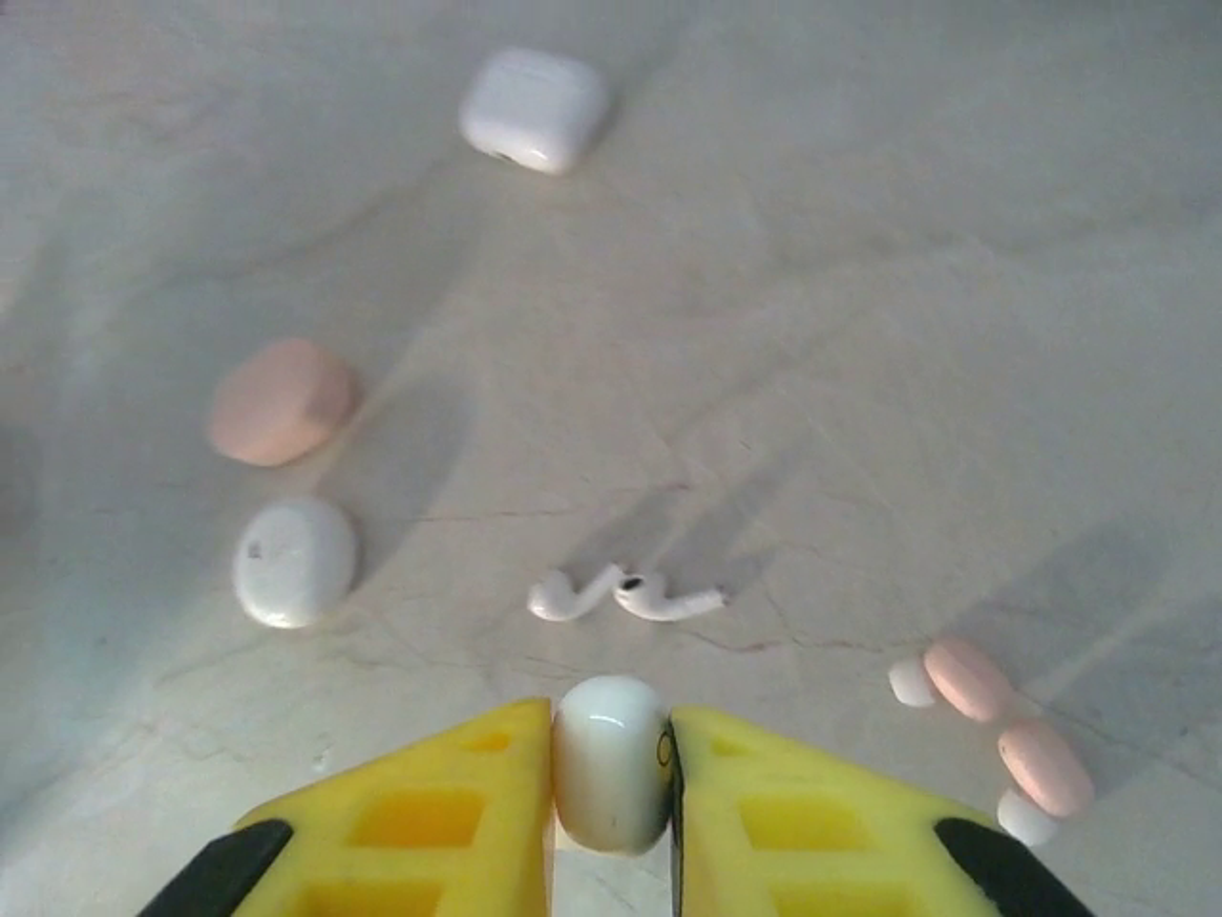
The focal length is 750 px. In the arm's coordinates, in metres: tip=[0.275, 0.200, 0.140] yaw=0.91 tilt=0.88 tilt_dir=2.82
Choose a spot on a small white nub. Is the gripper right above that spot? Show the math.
Small white nub: at (909, 682)
Going straight down, the gripper lands at: (614, 744)
Error right in the image: about 0.033 m
Error up in the image: about 0.013 m
Image right, in the arm's axes = (cos(yaw), sin(yaw)) = (cos(0.91), sin(0.91)) = (0.614, 0.790)
Image up, in the arm's axes = (-sin(yaw), cos(yaw)) = (-0.790, 0.614)
Move = error right * image right + error up * image up = 0.033 * (0.614, 0.790) + 0.013 * (-0.790, 0.614) = (0.010, 0.034) m
Target = tip + move = (0.275, 0.200) + (0.010, 0.034) = (0.285, 0.234) m
Distance to move = sqrt(0.010^2 + 0.034^2) = 0.035 m
Lined up (within 0.02 m)? 0.035 >= 0.02, so no
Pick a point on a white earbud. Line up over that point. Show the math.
White earbud: at (638, 593)
Going straight down, the gripper lands at: (614, 744)
Error right in the image: about -0.036 m (as if seen from straight overhead; perspective puts the point's pixel right of the landing spot)
Error up in the image: about 0.040 m
Image right, in the arm's axes = (cos(yaw), sin(yaw)) = (cos(0.91), sin(0.91)) = (0.614, 0.790)
Image up, in the arm's axes = (-sin(yaw), cos(yaw)) = (-0.790, 0.614)
Move = error right * image right + error up * image up = -0.036 * (0.614, 0.790) + 0.040 * (-0.790, 0.614) = (-0.054, -0.004) m
Target = tip + move = (0.275, 0.200) + (-0.054, -0.004) = (0.221, 0.196) m
Distance to move = sqrt((-0.054)^2 + (-0.004)^2) = 0.054 m
Lined up before moving (within 0.02 m)? 0.054 >= 0.02, so no
